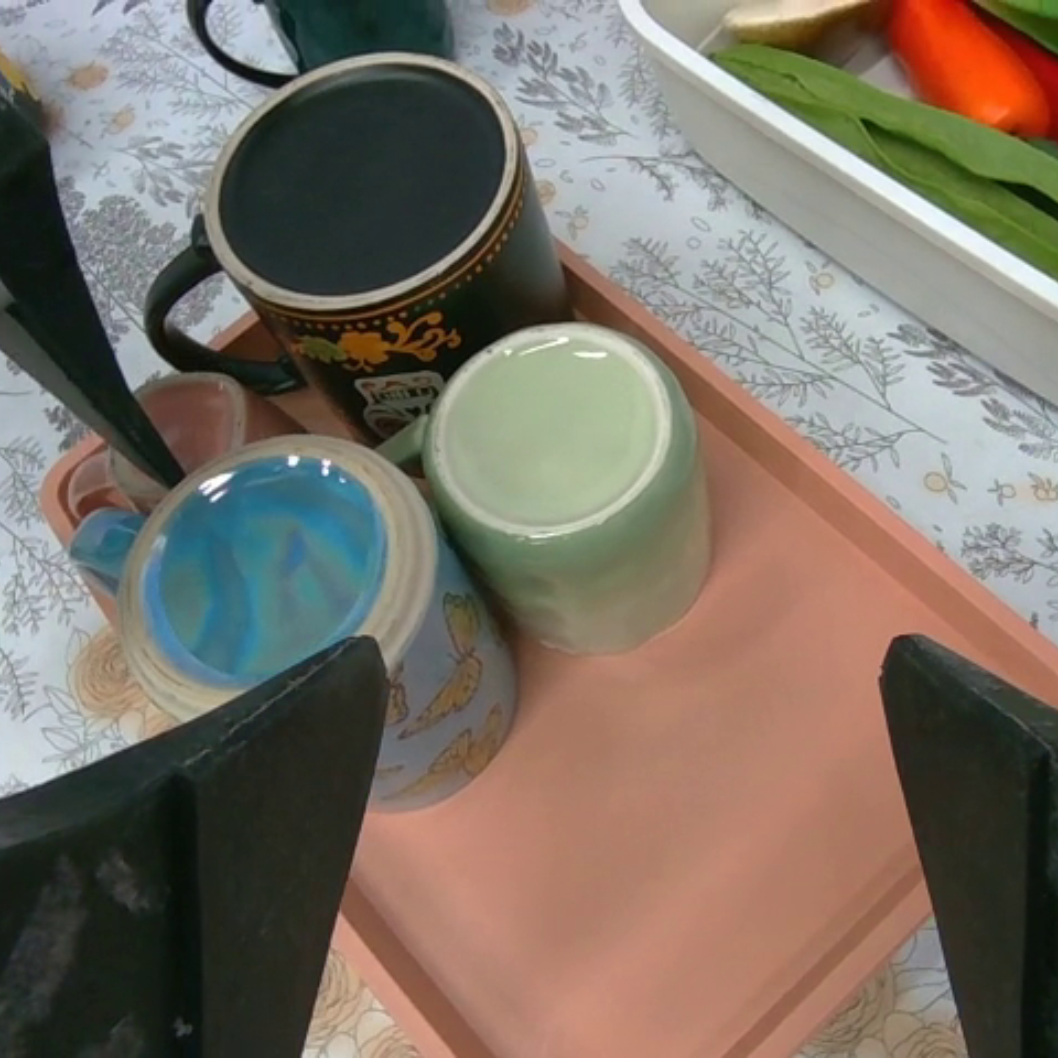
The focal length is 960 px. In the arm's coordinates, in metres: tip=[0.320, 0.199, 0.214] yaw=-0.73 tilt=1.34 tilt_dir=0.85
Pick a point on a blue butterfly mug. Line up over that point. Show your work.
Blue butterfly mug: pixel (254, 576)
Going straight down, the gripper lands at: (682, 848)
Gap right in the image ≈ -0.102 m
Gap up in the image ≈ 0.050 m
Image right, in the arm's axes = (cos(yaw), sin(yaw)) = (cos(-0.73), sin(-0.73)) = (0.745, -0.667)
Image up, in the arm's axes = (-sin(yaw), cos(yaw)) = (0.667, 0.745)
Move = gap right × image right + gap up × image up = -0.102 × (0.745, -0.667) + 0.050 × (0.667, 0.745) = (-0.043, 0.105) m
New position = tip + move = (0.320, 0.199) + (-0.043, 0.105) = (0.277, 0.304) m
Distance to move = √((-0.043)² + 0.105²) = 0.113 m
Lined up already (within 0.02 m)? 0.113 ≥ 0.02, so no
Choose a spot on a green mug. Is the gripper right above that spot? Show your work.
Green mug: pixel (554, 439)
Going straight down, the gripper lands at: (682, 848)
Gap right in the image ≈ -0.031 m
Gap up in the image ≈ 0.101 m
Image right, in the arm's axes = (cos(yaw), sin(yaw)) = (cos(-0.73), sin(-0.73)) = (0.745, -0.667)
Image up, in the arm's axes = (-sin(yaw), cos(yaw)) = (0.667, 0.745)
Move = gap right × image right + gap up × image up = -0.031 × (0.745, -0.667) + 0.101 × (0.667, 0.745) = (0.044, 0.096) m
New position = tip + move = (0.320, 0.199) + (0.044, 0.096) = (0.364, 0.295) m
Distance to move = √(0.044² + 0.096²) = 0.106 m
Lined up (within 0.02 m)? 0.106 ≥ 0.02, so no
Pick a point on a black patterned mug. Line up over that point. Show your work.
Black patterned mug: pixel (358, 188)
Going straight down, the gripper lands at: (682, 848)
Gap right in the image ≈ -0.091 m
Gap up in the image ≈ 0.179 m
Image right, in the arm's axes = (cos(yaw), sin(yaw)) = (cos(-0.73), sin(-0.73)) = (0.745, -0.667)
Image up, in the arm's axes = (-sin(yaw), cos(yaw)) = (0.667, 0.745)
Move = gap right × image right + gap up × image up = -0.091 × (0.745, -0.667) + 0.179 × (0.667, 0.745) = (0.052, 0.194) m
New position = tip + move = (0.320, 0.199) + (0.052, 0.194) = (0.372, 0.393) m
Distance to move = √(0.052² + 0.194²) = 0.201 m
Lined up already (within 0.02 m)? 0.201 ≥ 0.02, so no
